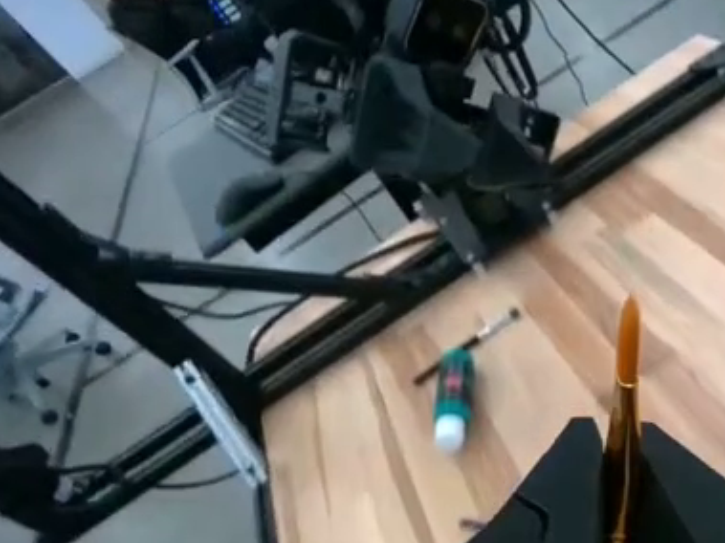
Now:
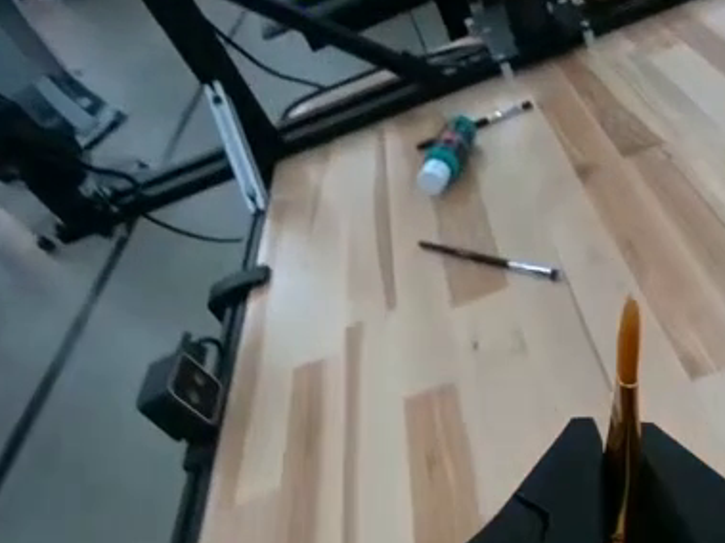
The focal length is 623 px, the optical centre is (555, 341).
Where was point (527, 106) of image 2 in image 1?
[514, 314]
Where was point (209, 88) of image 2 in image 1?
[179, 369]
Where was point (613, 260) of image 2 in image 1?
hidden
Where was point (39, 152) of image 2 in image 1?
[4, 480]
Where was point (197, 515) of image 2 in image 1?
out of view
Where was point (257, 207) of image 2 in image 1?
[258, 480]
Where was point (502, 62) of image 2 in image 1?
[472, 262]
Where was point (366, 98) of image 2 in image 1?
[337, 325]
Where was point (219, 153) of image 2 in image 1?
[194, 418]
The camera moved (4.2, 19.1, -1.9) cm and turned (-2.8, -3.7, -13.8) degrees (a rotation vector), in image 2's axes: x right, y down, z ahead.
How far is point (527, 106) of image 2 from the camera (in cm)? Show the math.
In image 1: (514, 314)
Lens distortion: small
Without the rotation = (514, 314) rotated by (2.8, 3.7, 13.8) degrees = (565, 280)
Shift in y = 280 − 106 = 174 px
Pixels from centre = 280 − 341 = -61 px
Depth = (focal length × move down − pixels from centre × move ahead) ÷ shift = (623 × 19.1 − (-61) × (-1.9)) ÷ 174 = (11899.3 − 115.9) ÷ 174 = 11783.4 ÷ 174 = 67.7 cm
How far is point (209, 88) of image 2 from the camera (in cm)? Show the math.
In image 1: (179, 369)
Lens distortion: small
Without the rotation = (179, 369) rotated by (2.8, 3.7, 13.8) degrees = (238, 256)
Shift in y = 256 − 88 = 168 px
Pixels from centre = 256 − 341 = -85 px
Depth = (focal length × move down − pixels from centre × move ahead) ÷ shift = (623 × 19.1 − (-85) × (-1.9)) ÷ 168 = (11899.3 − 161.5) ÷ 168 = 11737.8 ÷ 168 = 69.9 cm
